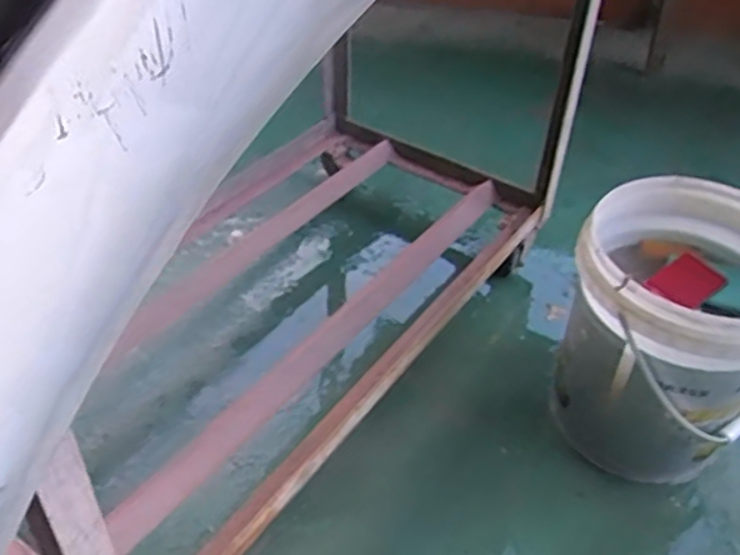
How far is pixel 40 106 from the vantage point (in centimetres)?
23.3

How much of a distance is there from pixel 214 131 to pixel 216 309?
1.043 metres

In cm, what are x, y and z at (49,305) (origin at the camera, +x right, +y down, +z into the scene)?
(-11.6, 1.0, 27.5)

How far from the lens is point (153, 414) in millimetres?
1129

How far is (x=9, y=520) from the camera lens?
341mm

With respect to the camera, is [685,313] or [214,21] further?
[685,313]

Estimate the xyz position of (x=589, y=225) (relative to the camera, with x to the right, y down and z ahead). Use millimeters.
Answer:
(289, -68, 986)

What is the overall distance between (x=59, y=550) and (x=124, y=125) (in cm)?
43.8

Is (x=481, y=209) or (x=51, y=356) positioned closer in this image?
(x=51, y=356)

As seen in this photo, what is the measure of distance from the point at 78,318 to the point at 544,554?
2.794 feet

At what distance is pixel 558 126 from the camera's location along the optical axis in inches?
48.59

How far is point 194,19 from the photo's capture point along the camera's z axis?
0.861 ft

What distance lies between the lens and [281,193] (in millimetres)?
1509

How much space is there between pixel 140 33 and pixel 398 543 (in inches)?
34.13

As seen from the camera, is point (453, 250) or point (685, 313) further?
point (453, 250)

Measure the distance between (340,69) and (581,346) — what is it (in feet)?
2.508

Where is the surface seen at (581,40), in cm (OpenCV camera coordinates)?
(32.1, -35.9, 113.6)

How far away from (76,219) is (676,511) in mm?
1024

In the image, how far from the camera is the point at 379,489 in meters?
1.054

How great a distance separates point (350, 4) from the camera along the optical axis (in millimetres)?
324

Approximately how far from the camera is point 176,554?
100.5 centimetres

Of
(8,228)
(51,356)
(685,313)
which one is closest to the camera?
(8,228)

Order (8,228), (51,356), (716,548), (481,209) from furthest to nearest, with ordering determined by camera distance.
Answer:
1. (481,209)
2. (716,548)
3. (51,356)
4. (8,228)
